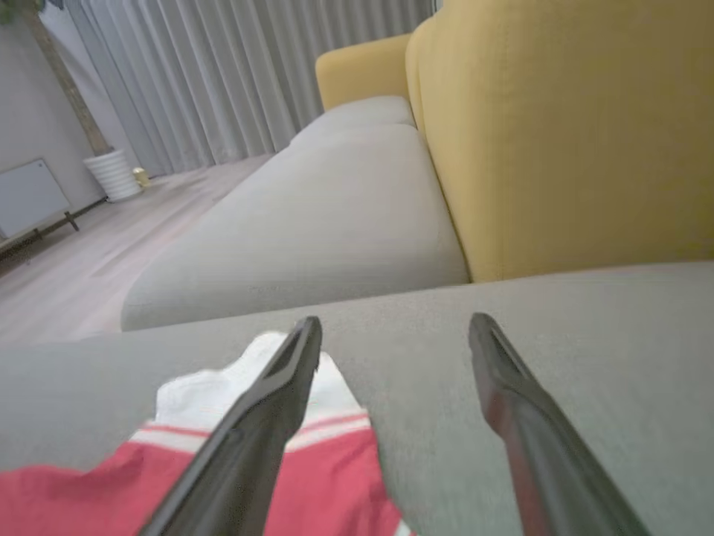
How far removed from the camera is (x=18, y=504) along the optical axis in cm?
21.9

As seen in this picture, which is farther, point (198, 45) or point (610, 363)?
point (198, 45)

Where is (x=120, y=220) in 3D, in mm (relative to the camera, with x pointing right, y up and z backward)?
(-1596, 315, -2637)

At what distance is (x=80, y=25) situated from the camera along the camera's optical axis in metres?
3.368

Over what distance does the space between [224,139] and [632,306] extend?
3.951 meters

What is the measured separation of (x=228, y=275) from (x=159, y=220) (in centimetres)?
208.9

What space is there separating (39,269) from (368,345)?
8.076 feet

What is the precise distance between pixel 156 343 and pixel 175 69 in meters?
3.858

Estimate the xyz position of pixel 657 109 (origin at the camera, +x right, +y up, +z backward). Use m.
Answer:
(0.292, 0.156, -0.336)

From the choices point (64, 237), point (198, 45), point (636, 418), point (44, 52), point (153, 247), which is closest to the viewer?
point (636, 418)

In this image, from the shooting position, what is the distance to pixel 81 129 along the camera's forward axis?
3205 mm

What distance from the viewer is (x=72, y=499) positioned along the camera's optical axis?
214 millimetres

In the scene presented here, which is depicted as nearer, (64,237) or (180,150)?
(64,237)

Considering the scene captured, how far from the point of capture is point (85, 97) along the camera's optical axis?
3340mm

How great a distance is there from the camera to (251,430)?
7.0 cm

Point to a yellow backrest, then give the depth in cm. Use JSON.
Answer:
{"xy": [583, 126], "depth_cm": 35.6}

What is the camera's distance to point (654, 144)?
35.2 centimetres

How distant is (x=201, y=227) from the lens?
30.06 inches
